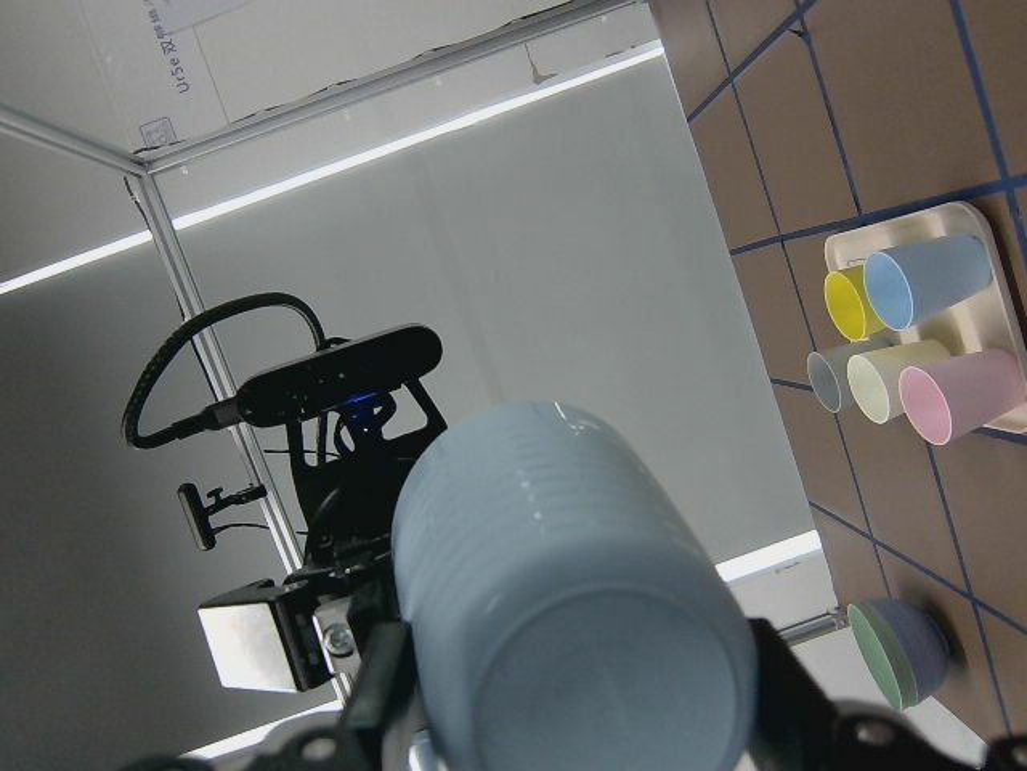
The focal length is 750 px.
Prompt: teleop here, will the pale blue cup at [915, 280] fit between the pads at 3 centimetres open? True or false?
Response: False

